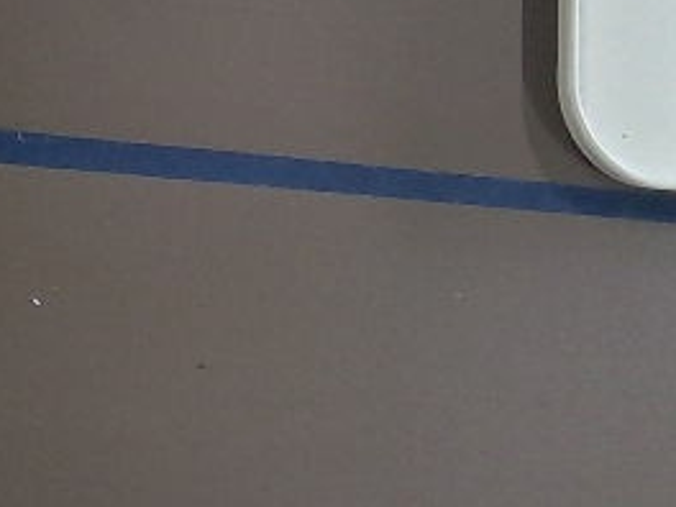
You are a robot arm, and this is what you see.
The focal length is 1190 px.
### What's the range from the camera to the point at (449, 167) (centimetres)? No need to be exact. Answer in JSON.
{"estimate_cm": 39}

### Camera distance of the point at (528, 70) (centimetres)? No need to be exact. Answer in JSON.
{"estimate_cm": 41}

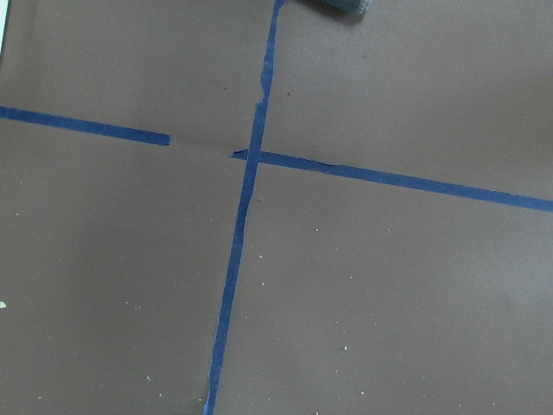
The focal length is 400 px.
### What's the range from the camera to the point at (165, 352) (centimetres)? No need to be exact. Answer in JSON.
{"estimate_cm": 34}

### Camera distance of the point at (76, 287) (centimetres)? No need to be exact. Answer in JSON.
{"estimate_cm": 34}

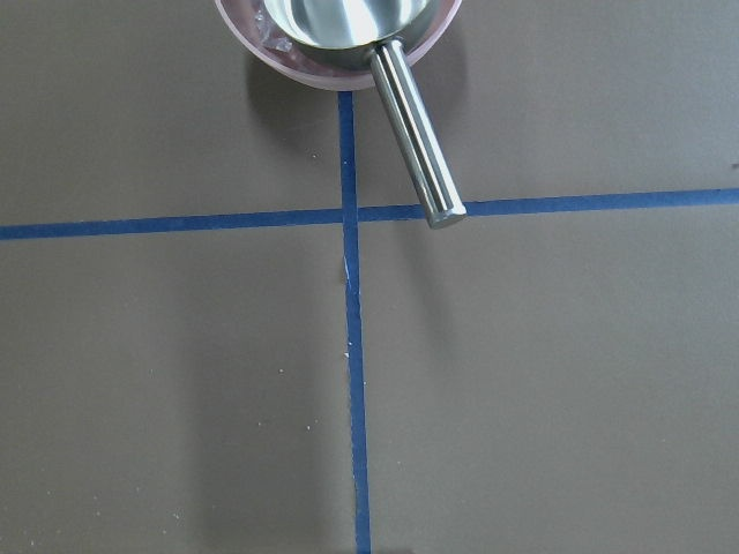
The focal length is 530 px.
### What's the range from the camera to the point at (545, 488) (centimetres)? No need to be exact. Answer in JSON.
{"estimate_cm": 35}

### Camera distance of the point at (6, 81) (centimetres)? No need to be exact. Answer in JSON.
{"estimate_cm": 38}

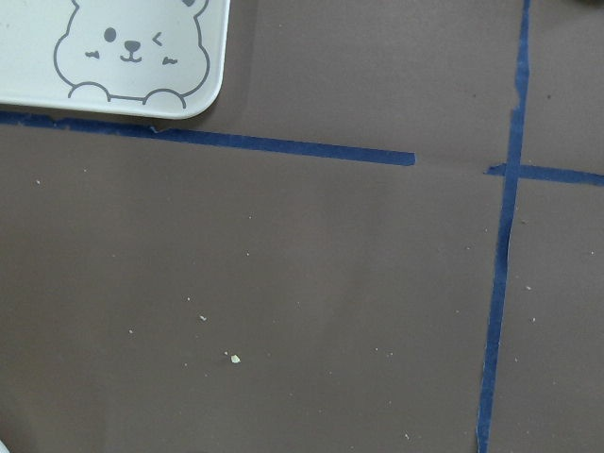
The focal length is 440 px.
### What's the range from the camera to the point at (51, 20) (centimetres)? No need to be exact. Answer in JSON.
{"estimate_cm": 33}

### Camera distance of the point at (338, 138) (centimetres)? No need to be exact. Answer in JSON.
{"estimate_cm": 32}

